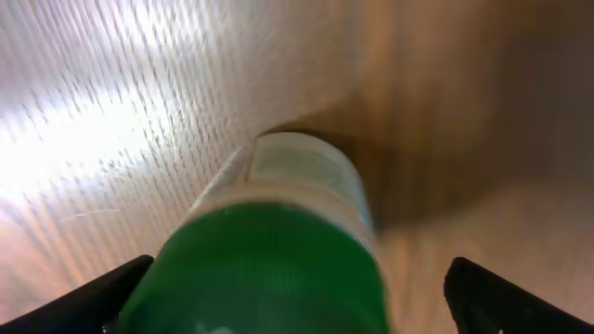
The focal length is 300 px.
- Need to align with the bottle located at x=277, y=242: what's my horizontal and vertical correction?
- 0.1 in left; 1.0 in up
